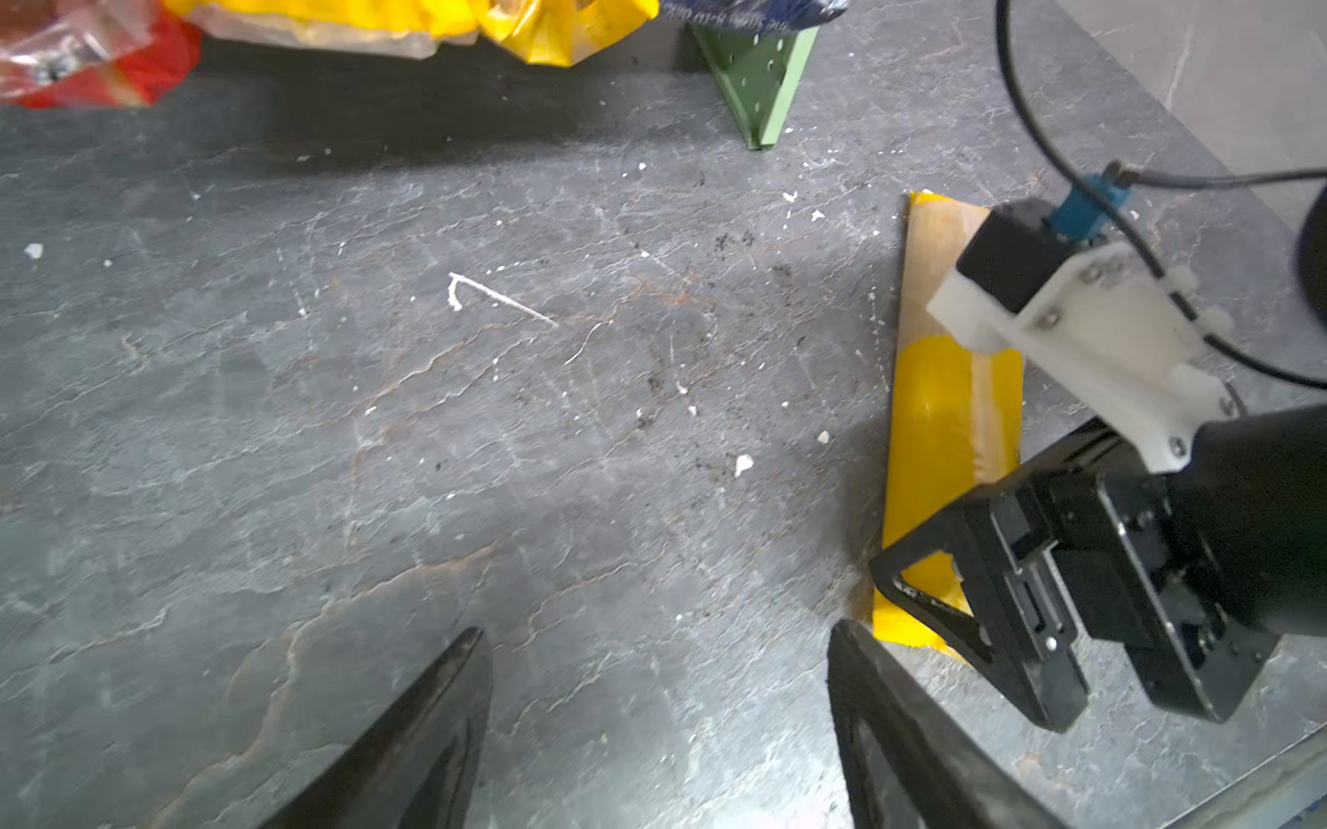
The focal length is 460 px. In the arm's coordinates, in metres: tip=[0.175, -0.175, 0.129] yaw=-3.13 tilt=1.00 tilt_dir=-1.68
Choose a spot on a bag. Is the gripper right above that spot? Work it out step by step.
Bag: at (949, 430)
Where the gripper would land: (612, 669)
Error right in the image ≈ 0.166 m
Error up in the image ≈ 0.100 m
Image right, in the arm's axes = (cos(yaw), sin(yaw)) = (cos(-3.13), sin(-3.13)) = (-1.000, -0.012)
Image up, in the arm's axes = (-sin(yaw), cos(yaw)) = (0.012, -1.000)
Move = error right × image right + error up × image up = 0.166 × (-1.000, -0.012) + 0.100 × (0.012, -1.000) = (-0.165, -0.102) m
Goal = tip + move = (0.175, -0.175) + (-0.165, -0.102) = (0.010, -0.277) m
Length of the move = √((-0.165)² + (-0.102)²) = 0.194 m
Lined up (within 0.02 m)? 0.194 ≥ 0.02, so no
